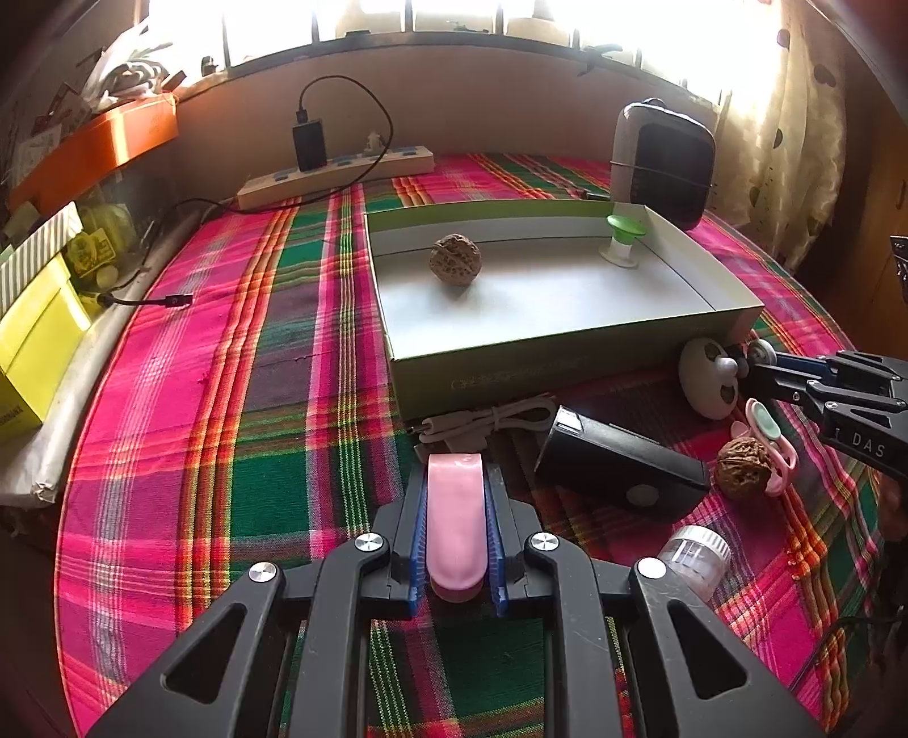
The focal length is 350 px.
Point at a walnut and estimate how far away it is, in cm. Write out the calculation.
Location: (455, 260)
Edges: (433, 245), (477, 274)
Apparent span = sqrt((477 - 433)^2 + (274 - 245)^2) = 53 px
True span ≈ 3.1 cm
Depth = focal length * true span / apparent span = 350 * 3.1 / 53 = 20.5 cm
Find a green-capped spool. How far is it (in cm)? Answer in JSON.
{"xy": [622, 239], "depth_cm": 22.6}
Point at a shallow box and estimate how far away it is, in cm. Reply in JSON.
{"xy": [567, 335], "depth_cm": 13.2}
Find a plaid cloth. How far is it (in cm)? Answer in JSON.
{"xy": [226, 369], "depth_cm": 16.9}
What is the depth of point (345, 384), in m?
0.163
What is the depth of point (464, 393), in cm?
14.2
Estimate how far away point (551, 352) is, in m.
0.137
